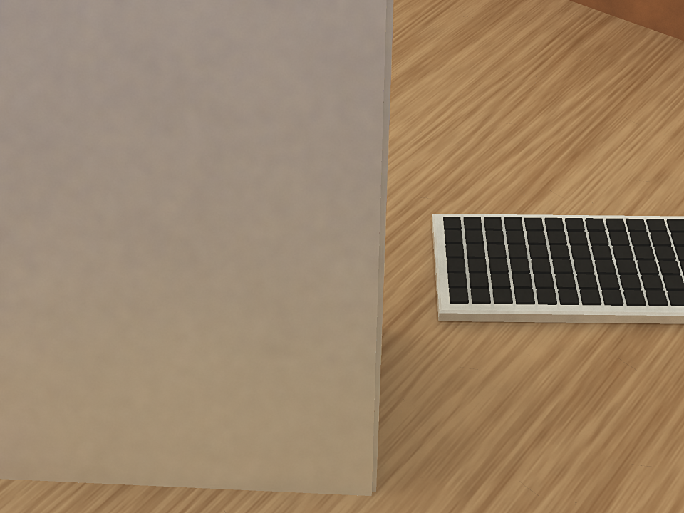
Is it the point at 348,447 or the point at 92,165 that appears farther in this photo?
the point at 348,447

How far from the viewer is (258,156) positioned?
57.0 cm

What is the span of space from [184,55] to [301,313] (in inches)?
7.56

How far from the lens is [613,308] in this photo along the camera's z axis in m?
0.90

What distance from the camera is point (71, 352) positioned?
689 millimetres

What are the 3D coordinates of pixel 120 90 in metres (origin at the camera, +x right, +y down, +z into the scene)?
(-0.115, -0.086, 0.545)

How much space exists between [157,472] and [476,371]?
27.2cm

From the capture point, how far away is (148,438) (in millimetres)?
749

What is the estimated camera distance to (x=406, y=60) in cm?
121.3

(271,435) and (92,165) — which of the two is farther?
(271,435)

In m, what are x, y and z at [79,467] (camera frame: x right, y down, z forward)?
(-0.194, 0.156, 0.778)

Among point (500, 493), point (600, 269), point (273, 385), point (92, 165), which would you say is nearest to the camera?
point (92, 165)

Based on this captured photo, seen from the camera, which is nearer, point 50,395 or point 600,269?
point 50,395

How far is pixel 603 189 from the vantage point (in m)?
1.04

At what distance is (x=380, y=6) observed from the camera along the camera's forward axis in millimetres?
503

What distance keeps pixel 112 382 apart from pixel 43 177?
0.18 m

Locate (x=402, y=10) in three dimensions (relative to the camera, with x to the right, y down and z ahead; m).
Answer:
(0.075, -0.303, 1.296)

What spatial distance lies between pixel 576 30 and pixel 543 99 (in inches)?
6.13

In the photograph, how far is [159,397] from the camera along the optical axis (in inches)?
28.19

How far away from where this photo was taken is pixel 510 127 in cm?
111.8

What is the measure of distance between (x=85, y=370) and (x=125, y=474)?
11.7 cm

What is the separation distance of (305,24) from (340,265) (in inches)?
6.38

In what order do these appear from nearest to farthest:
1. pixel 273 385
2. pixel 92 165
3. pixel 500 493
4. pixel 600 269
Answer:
pixel 92 165, pixel 273 385, pixel 500 493, pixel 600 269
